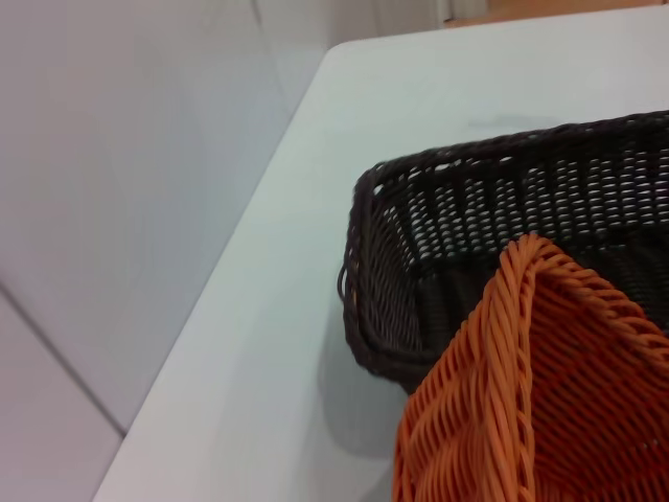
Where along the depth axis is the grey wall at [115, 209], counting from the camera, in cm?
46.6 cm.
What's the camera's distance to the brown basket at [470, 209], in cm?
Around 52.5 cm.
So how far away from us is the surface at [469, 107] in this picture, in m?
It's about 0.739 m away.
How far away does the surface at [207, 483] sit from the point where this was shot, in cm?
Roughly 46.0 cm.
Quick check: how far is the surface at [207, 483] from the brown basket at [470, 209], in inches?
Close to 11.6 in.
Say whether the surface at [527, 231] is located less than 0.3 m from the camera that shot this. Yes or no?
no
